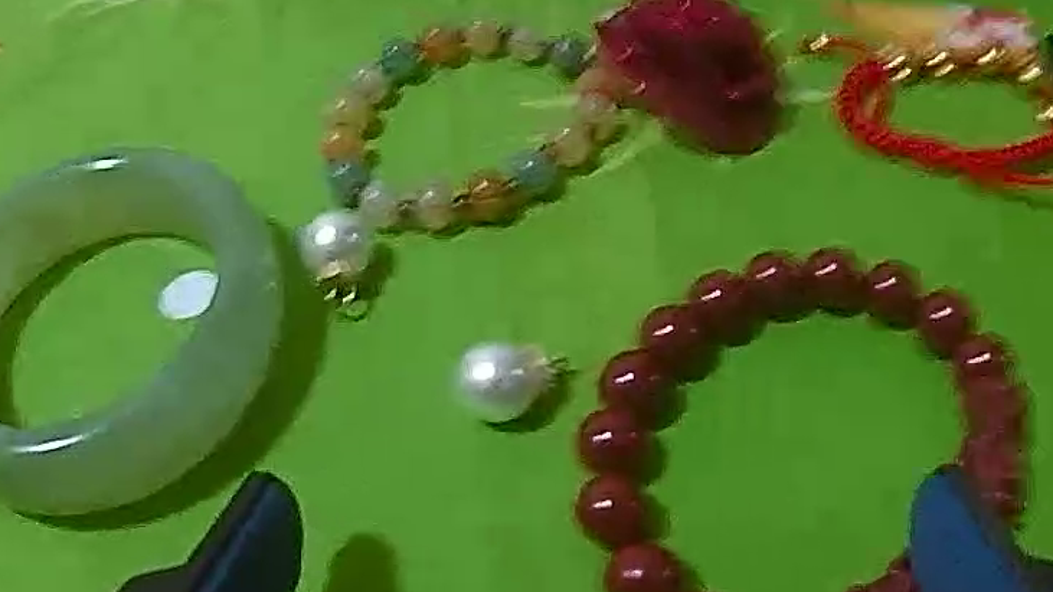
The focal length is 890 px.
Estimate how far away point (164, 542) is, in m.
0.126
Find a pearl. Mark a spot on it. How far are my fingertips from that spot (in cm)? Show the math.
Where the fingertips would meet: at (607, 482), depth ≈ 13.1 cm
Pearl: at (504, 379), depth ≈ 14.1 cm
Forward = object depth - fingertip depth = 14.1 - 13.1 = 1.0 cm
Right of the fingertips ≈ -1.7 cm
Down from the fingertips ≈ -1.4 cm
Distance = √(forward² + right² + down²) = √(1.0² + (-1.7)² + (-1.4)²) = 2.4 cm
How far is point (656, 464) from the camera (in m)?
0.143
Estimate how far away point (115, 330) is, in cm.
15.5
